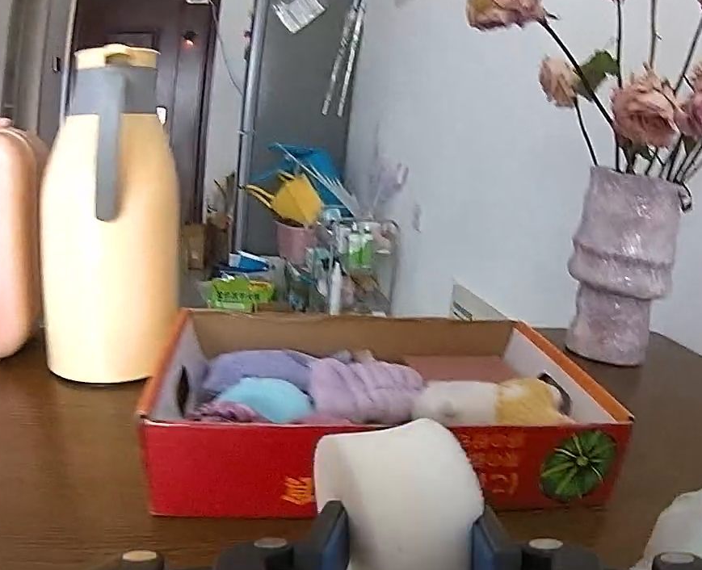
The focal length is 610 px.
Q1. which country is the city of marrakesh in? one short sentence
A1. marrakesh is in morocco.

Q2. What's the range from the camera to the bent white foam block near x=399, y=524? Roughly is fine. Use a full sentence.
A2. The bent white foam block near x=399, y=524 appears at a camera distance of 0.12 m.

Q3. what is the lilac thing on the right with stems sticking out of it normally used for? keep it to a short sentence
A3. it's a vase, used for holding and displaying flowers.

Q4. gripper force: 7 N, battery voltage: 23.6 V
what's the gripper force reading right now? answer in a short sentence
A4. the gripper force is 7 N.

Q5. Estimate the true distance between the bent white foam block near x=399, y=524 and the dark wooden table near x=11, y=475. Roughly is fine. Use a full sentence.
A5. The distance of the bent white foam block near x=399, y=524 from the dark wooden table near x=11, y=475 is about 0.37 m.

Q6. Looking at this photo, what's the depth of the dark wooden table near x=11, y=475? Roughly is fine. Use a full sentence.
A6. The distance between the camera and the dark wooden table near x=11, y=475 comes out to 0.37 m.

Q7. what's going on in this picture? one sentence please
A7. a gripper is holding a curved white object in front of an open red box of soft items on a dark wooden table, with a yellow jug and a vase of flowers nearby.

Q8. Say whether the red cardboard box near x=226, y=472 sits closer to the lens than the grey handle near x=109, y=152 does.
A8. yep

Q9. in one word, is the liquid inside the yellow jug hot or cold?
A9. unknown

